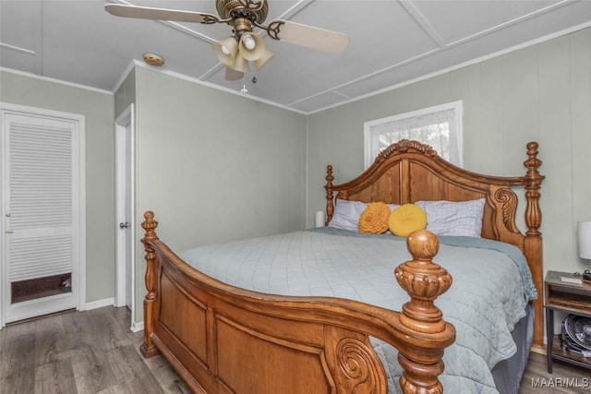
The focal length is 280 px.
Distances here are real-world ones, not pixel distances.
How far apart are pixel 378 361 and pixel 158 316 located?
1920mm

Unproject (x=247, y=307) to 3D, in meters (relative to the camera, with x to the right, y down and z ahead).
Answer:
(-0.21, 0.48, 1.20)

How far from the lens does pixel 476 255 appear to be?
1807 millimetres

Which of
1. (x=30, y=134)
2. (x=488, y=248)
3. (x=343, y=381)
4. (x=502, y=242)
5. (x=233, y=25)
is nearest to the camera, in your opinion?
(x=343, y=381)

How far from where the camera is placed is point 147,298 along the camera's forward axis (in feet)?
7.18

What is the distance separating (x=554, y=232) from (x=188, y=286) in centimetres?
284

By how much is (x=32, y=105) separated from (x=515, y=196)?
189 inches

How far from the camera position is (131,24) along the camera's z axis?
2111 millimetres

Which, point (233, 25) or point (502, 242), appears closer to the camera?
point (233, 25)

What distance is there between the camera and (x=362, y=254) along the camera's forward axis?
186 centimetres

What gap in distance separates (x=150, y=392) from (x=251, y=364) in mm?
1095

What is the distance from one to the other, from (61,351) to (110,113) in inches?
101

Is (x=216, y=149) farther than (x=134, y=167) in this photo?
Yes

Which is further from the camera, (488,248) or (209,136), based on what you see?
(209,136)

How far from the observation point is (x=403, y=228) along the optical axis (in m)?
2.65

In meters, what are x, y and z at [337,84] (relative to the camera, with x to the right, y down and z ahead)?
(0.49, -1.32, 3.27)

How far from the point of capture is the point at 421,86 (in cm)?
307

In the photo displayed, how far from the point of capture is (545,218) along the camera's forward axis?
2314 millimetres

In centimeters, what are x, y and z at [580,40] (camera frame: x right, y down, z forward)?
(223, -123, 218)

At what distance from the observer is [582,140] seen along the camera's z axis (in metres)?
2.17

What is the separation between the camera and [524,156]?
7.93 feet

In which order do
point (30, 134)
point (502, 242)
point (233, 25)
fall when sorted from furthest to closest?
1. point (30, 134)
2. point (502, 242)
3. point (233, 25)

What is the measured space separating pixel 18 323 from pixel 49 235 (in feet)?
2.95
